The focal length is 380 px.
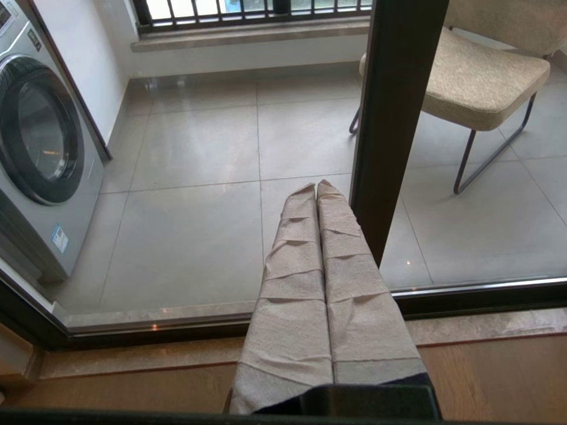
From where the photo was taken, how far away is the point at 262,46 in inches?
64.75

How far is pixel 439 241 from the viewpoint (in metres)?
1.257

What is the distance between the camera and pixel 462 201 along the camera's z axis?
4.460ft

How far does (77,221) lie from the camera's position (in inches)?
49.81

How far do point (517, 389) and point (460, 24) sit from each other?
4.106 ft

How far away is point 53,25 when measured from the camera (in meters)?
1.217

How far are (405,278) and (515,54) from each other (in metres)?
0.898

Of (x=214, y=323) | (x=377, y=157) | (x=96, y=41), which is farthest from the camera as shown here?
(x=96, y=41)

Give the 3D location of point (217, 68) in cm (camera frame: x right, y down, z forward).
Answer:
(-28.7, -62.1, 169.6)

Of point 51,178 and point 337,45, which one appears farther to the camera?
point 337,45

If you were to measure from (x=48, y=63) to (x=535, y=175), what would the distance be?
169.1 centimetres

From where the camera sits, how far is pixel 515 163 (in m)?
1.469

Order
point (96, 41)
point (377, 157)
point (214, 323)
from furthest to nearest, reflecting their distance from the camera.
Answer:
1. point (96, 41)
2. point (214, 323)
3. point (377, 157)

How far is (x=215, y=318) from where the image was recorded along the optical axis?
1115mm

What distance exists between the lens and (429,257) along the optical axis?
1.222m

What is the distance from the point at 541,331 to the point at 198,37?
5.243 ft

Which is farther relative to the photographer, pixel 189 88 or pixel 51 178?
pixel 189 88

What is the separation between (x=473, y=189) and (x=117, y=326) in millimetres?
1278

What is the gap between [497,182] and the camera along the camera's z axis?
4.626 ft

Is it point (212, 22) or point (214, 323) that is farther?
point (212, 22)

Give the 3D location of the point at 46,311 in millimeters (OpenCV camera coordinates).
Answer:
(-619, 262, 1004)

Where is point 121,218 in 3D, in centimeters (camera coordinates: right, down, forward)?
(-57.1, 2.9, 137.2)

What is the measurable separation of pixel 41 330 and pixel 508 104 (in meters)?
1.500
